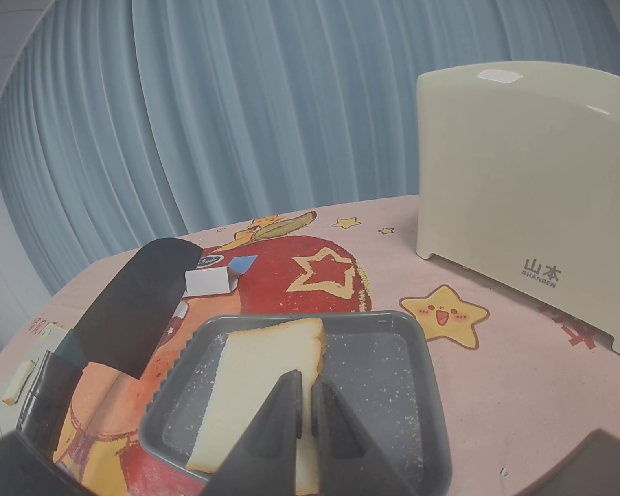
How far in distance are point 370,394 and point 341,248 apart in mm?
173

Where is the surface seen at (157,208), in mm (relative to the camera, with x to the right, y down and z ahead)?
(-803, -223, 973)

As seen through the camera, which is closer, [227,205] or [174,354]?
[174,354]

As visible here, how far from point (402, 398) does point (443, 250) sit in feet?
0.440

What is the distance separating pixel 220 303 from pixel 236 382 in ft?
0.369

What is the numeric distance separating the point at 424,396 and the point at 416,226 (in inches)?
8.71

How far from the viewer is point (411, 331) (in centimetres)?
11.3

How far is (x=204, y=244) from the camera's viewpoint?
0.369 meters

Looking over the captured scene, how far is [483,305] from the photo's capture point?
12.5cm

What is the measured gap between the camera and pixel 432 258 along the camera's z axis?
7.42 inches

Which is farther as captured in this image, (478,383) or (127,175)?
(127,175)

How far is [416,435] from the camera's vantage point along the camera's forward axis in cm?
6.3

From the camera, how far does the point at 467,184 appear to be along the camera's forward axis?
0.431ft

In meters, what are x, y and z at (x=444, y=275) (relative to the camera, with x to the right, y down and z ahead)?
(0.116, 0.022, 0.164)

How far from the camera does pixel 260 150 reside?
83.0 centimetres

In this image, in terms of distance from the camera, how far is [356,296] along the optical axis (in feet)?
0.544

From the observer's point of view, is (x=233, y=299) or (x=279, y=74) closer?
(x=233, y=299)
